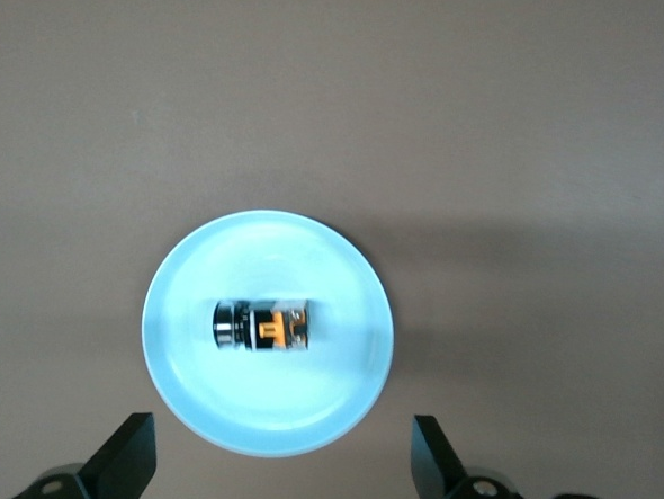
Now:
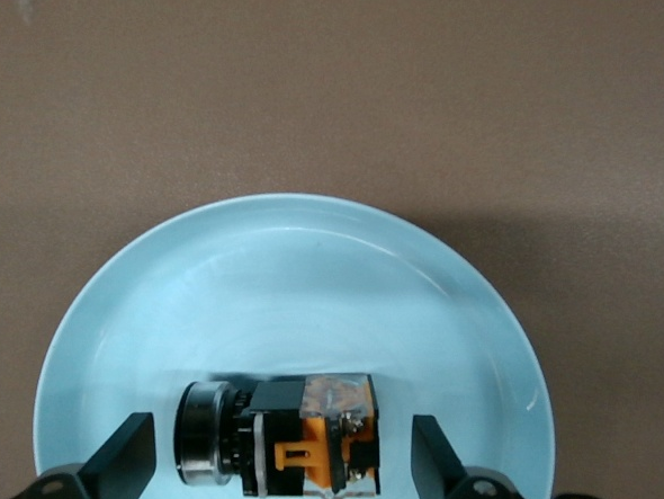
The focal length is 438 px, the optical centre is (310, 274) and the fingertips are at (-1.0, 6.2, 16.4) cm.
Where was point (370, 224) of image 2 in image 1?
[306, 225]
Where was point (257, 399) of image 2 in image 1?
[251, 306]
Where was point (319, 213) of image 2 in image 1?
[282, 219]
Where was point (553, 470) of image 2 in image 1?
[390, 357]
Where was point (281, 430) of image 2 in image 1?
[262, 319]
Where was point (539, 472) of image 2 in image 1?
[384, 353]
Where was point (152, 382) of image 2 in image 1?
[198, 304]
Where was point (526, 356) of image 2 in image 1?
[384, 300]
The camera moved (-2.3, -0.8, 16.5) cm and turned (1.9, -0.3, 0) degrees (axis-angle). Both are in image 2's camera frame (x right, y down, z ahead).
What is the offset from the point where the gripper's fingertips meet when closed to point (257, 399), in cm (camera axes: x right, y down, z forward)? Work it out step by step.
In image 1: (251, 306)
Lens distortion: small
Corrected for the turn = (251, 306) rotated by (-1.9, 0.3, 0) degrees = (253, 321)
Shift in y = 321 − 399 = -78 px
Pixels from centre = 321 − 274 = 47 px
Depth = (focal length × move down − pixels from centre × move ahead) ÷ shift = (438 × (-0.8) − 47 × 16.5) ÷ (-78) = (-350.4 − 775.5) ÷ (-78) = -1125.9 ÷ (-78) = 14.4 cm
Right of the camera = (x − centre x) × depth ÷ focal length = (257 − 310) × 14.4 ÷ 438 = -1.7 cm
Down from the camera = (y − centre y) × depth ÷ focal length = (399 − 274) × 14.4 ÷ 438 = 4.1 cm
From the fingertips = (right, down, depth) − fingertips = (-1.7, 4.1, 14.4) − (-1.0, 6.2, 16.4) = (-0.7, -2.1, -2.0) cm
If I closed now, would that point be between the fingertips? no
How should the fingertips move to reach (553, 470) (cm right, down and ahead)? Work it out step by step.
In image 1: (390, 357)
Lens distortion: small
Corrected for the turn = (390, 357) rotated by (-1.9, 0.3, 0) degrees = (393, 372)
Shift in x = 393 − 553 = -160 px
Pixels from centre = 393 − 310 = 83 px
Depth = (focal length × move right − pixels from centre × move ahead) ÷ shift = (438 × (-2.3) − 83 × 16.5) ÷ (-160) = (-1007.4 − 1369.5) ÷ (-160) = -2376.9 ÷ (-160) = 14.9 cm
Right of the camera ≈ 8.4 cm
Down from the camera ≈ 6.8 cm
From the fingertips = (right, down, depth) − fingertips = (8.4, 6.8, 14.9) − (-1.0, 6.2, 16.4) = (9.4, 0.6, -1.5) cm
If I closed now, would that point be between the fingertips? no
